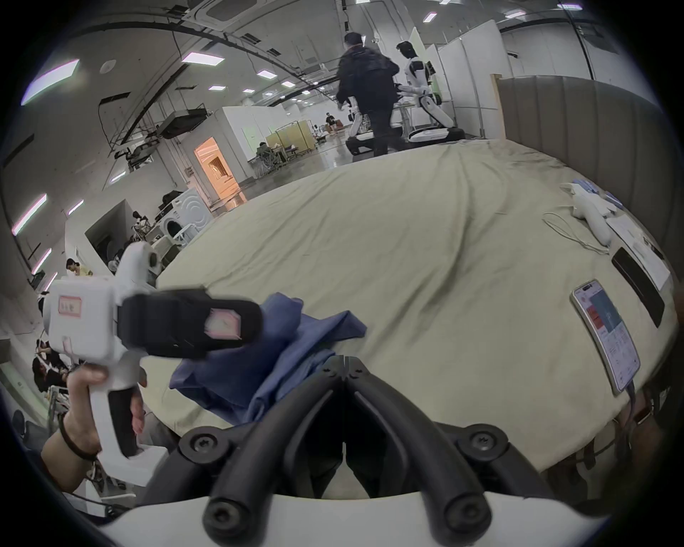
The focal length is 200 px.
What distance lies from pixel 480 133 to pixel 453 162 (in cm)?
312.2

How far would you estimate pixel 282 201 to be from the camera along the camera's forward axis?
2.564ft

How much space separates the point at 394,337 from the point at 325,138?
8.232 metres

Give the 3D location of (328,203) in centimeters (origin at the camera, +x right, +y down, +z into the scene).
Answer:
(-3.8, -20.6, 57.1)

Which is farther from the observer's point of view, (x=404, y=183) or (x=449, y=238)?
(x=404, y=183)

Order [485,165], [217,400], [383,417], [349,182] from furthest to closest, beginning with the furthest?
[349,182], [485,165], [217,400], [383,417]

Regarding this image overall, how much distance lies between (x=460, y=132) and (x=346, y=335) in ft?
8.926

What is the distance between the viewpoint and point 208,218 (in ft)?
8.464

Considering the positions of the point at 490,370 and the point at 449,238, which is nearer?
the point at 490,370

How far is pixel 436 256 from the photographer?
10.86 inches

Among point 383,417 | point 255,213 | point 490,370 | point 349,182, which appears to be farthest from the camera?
point 255,213

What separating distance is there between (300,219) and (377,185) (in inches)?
9.77

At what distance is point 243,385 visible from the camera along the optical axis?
0.168 meters

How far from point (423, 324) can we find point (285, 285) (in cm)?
23.5

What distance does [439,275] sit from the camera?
0.249 meters

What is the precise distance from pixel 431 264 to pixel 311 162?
5690 millimetres

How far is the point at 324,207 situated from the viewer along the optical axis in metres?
0.564

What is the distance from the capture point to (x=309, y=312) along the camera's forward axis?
279 millimetres

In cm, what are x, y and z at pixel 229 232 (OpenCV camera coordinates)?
(-47.1, -17.7, 76.1)

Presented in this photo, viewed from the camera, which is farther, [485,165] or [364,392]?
[485,165]

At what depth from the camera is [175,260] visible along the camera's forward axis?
90.6 cm

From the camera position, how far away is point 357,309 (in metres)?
0.255

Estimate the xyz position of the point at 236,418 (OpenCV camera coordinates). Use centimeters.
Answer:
(-11.1, 15.3, 16.0)
